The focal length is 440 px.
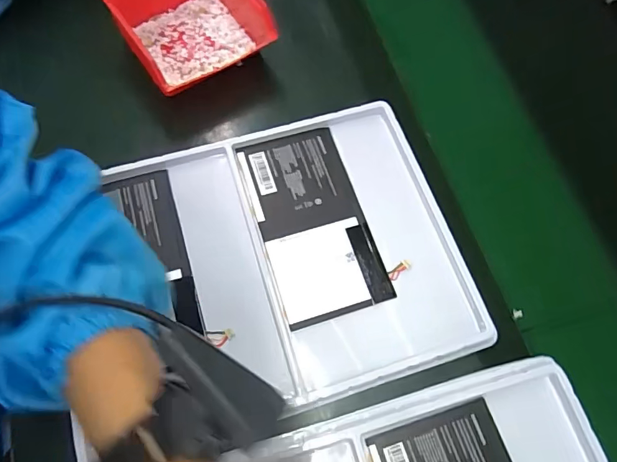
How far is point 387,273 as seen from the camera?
0.371 meters

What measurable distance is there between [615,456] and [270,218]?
32.0 cm

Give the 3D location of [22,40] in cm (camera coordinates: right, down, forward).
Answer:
(-38.6, -25.8, 59.8)

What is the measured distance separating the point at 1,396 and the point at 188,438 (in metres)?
0.132

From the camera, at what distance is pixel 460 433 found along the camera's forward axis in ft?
1.007

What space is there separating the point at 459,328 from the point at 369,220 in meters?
0.115

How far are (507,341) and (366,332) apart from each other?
0.386 feet

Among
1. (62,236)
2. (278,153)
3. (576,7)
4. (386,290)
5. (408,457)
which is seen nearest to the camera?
(62,236)

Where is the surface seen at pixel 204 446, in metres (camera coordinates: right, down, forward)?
(-0.047, 0.097, 0.199)

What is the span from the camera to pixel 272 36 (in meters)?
0.420

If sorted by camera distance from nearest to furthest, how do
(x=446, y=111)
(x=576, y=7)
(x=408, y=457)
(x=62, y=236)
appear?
(x=62, y=236) < (x=408, y=457) < (x=576, y=7) < (x=446, y=111)

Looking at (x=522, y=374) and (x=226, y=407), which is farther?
(x=522, y=374)

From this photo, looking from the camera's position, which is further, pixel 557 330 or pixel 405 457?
pixel 557 330

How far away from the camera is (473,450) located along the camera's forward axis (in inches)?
11.95

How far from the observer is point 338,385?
0.334 metres

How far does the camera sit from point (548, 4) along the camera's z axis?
766mm

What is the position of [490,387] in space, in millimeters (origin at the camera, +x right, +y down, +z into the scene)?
(131, 113, 318)

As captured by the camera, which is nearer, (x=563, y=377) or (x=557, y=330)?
(x=563, y=377)

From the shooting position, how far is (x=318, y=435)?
30.4 centimetres

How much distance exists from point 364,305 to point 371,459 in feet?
0.367

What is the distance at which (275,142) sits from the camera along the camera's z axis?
41.4cm

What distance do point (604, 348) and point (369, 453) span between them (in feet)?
0.733

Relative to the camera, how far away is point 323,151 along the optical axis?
0.414 meters
